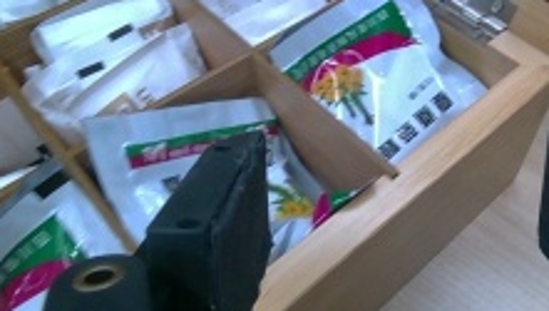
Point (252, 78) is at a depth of 7.9 inches.
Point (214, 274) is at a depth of 2.8 inches.
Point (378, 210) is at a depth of 6.0 inches.
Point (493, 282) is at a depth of 8.3 inches.
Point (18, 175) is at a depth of 8.2 inches.
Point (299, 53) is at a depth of 7.8 inches.
